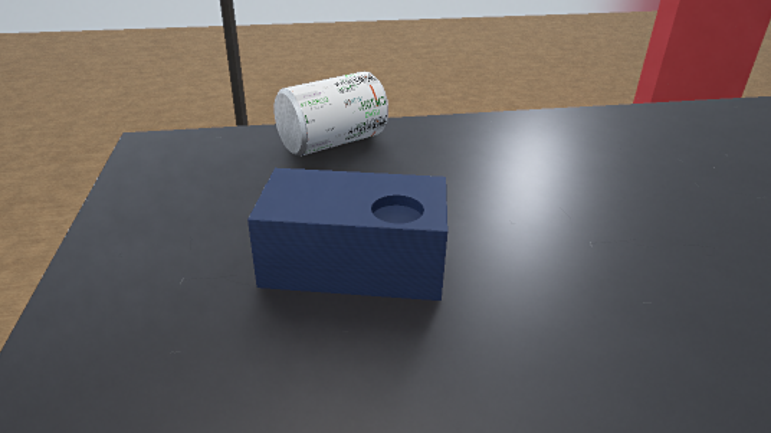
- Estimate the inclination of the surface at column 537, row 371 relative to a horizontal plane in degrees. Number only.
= 0
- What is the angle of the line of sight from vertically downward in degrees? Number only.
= 57
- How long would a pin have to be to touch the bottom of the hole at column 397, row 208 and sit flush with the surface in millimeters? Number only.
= 9
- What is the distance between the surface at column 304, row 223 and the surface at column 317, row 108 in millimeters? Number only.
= 215
